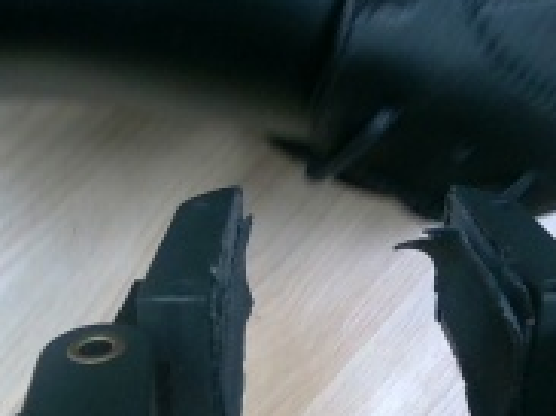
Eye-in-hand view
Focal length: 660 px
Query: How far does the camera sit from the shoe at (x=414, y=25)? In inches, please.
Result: About 4.8 inches.
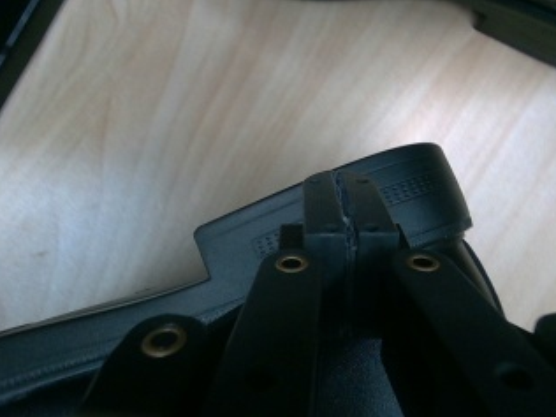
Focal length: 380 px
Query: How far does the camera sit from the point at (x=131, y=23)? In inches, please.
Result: About 7.5 inches.
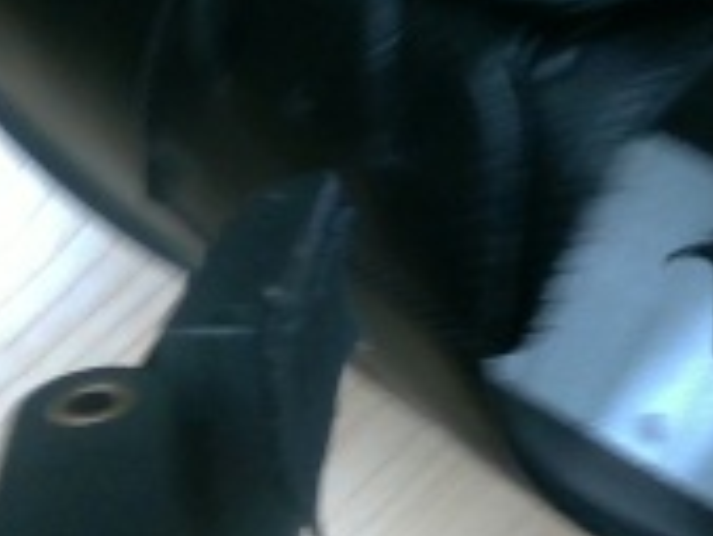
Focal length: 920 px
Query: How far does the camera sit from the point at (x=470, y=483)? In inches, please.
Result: About 8.2 inches.
